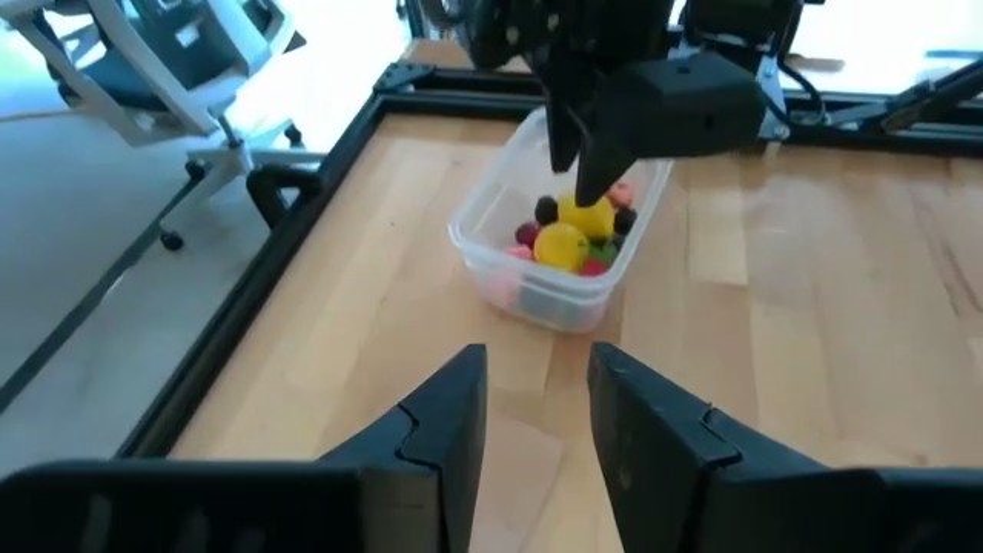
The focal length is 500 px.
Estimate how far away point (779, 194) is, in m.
0.444
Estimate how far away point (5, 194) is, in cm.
204.3
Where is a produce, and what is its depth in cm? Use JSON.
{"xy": [561, 243], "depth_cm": 36.7}
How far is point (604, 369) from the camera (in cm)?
9.4
